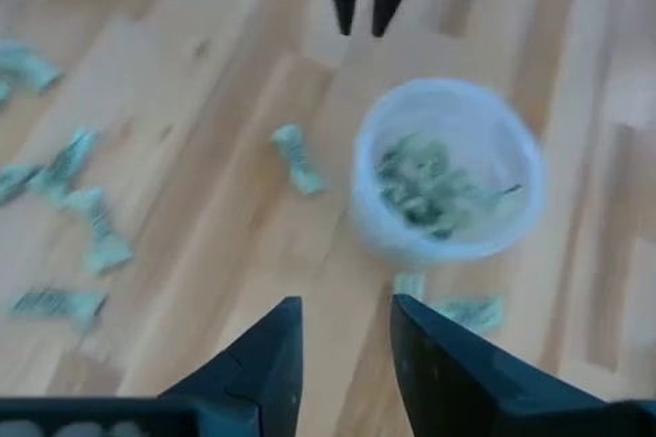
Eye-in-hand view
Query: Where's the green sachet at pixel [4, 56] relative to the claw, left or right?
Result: Left.
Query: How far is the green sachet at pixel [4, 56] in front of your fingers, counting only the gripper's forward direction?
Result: 9.1 inches.
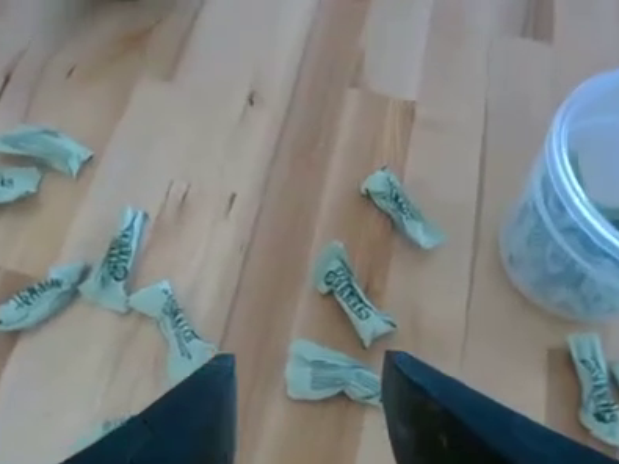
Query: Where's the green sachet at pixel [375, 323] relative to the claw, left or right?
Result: Right.
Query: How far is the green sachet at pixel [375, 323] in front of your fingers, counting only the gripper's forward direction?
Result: 5.4 inches.
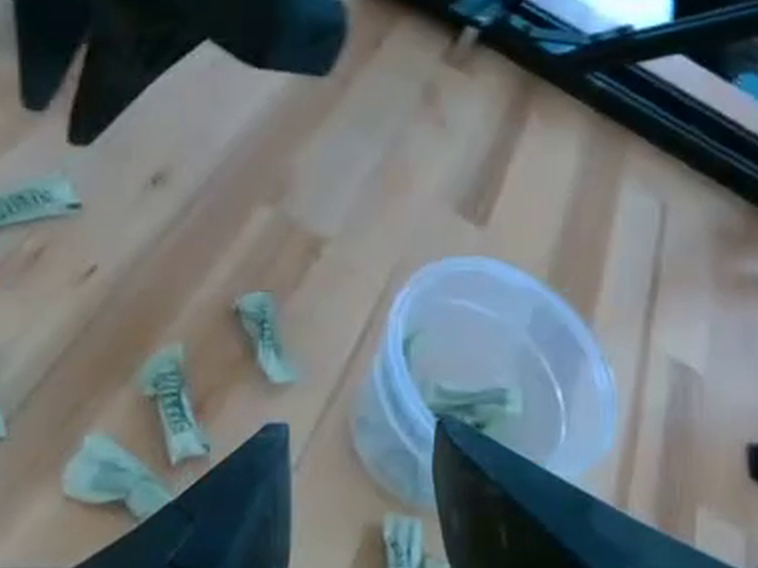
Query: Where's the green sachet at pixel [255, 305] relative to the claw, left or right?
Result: Left.
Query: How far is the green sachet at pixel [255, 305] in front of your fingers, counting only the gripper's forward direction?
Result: 9.1 inches.
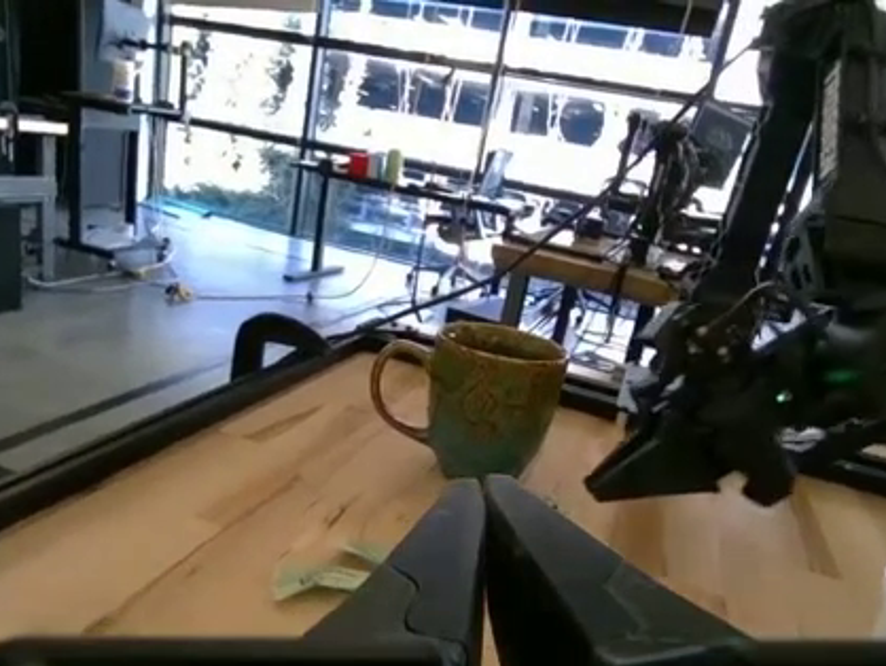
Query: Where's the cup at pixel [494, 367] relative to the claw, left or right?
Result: Right.
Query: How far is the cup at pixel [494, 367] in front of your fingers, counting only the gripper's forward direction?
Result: 14.7 inches.
